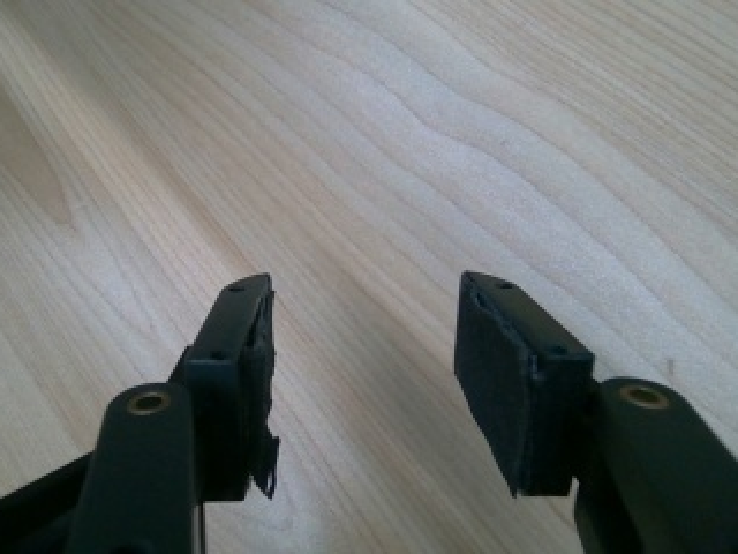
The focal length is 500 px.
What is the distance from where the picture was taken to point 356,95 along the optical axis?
0.163 metres

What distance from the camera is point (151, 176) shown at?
16.0 centimetres

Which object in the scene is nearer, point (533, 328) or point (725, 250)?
point (533, 328)

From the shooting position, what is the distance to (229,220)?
155 mm

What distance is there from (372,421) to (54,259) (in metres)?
0.115

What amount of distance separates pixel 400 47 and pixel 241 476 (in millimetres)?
143

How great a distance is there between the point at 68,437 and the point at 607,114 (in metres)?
0.189

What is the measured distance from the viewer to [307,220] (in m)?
0.154

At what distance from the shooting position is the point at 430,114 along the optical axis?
0.160 metres

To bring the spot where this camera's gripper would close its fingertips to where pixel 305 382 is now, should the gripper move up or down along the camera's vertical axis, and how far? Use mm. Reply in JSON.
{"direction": "down", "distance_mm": 22}

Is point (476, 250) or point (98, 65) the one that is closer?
point (476, 250)

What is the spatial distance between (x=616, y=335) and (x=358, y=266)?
7.3 centimetres

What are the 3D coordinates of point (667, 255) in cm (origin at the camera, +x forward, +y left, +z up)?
(14.6, -8.2, 0.6)

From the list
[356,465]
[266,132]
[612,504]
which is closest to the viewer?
[612,504]

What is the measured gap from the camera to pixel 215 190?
158 mm

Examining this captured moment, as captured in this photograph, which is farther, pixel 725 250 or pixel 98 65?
pixel 98 65

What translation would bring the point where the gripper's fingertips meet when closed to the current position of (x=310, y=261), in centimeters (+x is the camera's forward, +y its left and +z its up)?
(3.9, 1.7, 1.3)

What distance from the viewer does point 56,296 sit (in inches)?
6.02

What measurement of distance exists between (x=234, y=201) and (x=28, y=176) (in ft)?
0.251

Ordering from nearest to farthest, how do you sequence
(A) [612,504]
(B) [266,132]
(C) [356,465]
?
(A) [612,504]
(C) [356,465]
(B) [266,132]

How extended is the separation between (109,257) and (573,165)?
146mm

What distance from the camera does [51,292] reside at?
0.153m

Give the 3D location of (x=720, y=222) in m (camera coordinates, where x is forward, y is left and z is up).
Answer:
(0.148, -0.097, 0.015)

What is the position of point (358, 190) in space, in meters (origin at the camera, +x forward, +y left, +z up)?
(0.155, 0.004, 0.027)

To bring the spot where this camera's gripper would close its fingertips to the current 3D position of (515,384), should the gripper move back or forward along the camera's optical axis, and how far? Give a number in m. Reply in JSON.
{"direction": "back", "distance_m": 0.035}

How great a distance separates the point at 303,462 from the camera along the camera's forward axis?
0.455 ft

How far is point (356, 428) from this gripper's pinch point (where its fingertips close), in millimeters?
43
